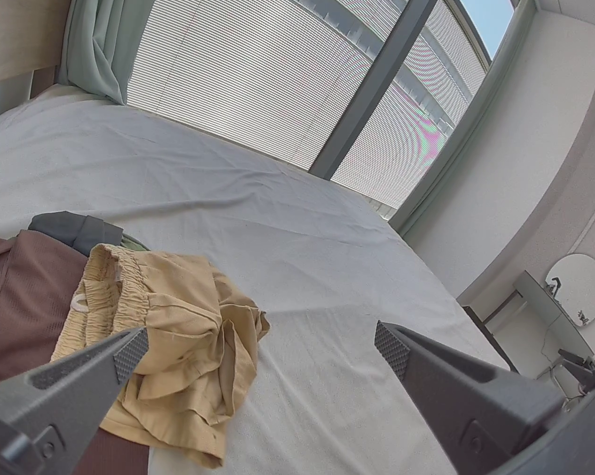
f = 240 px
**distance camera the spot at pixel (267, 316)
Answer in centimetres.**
Around 44.9 cm

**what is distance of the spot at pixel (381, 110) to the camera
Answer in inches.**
Around 56.5 in

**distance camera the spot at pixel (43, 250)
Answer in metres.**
Around 0.208 m

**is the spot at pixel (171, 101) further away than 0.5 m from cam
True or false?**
True

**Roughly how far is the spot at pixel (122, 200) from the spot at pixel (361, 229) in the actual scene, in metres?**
Around 0.998 m

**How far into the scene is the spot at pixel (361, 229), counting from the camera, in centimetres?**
Around 116.1 cm

